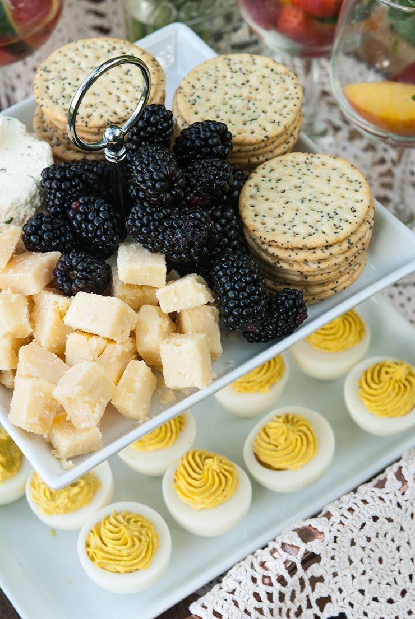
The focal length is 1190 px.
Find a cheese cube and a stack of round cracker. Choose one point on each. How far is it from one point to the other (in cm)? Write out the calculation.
Cheese cube: at (101, 316), depth ~ 51.3 cm
Stack of round cracker: at (308, 222), depth ~ 54.7 cm
Gap in the image plane ~ 10.2 cm
Depth gap = 54.7 - 51.3 = 3.4 cm
Distance = sqrt(gap in the image plane**2 + depth gap**2) = sqrt(10.2**2 + 3.4**2) = 10.8 cm
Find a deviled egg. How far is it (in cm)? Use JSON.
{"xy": [124, 547], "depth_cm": 55.4}
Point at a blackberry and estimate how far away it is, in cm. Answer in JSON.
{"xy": [239, 292], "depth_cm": 52.0}
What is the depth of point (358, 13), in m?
0.601
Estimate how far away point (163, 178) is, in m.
0.515
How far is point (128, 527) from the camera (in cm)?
56.4
